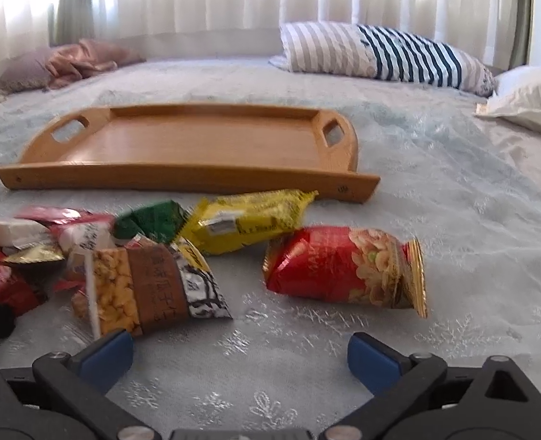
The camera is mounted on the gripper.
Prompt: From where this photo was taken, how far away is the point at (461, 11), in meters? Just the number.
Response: 1.344

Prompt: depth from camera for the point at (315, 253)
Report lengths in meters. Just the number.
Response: 0.173

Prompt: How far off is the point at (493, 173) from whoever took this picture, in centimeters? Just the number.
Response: 37.3

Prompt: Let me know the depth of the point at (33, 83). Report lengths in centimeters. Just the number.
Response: 100.6

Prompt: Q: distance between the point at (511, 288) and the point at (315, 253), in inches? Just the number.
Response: 5.5

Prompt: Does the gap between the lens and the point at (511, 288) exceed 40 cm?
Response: no

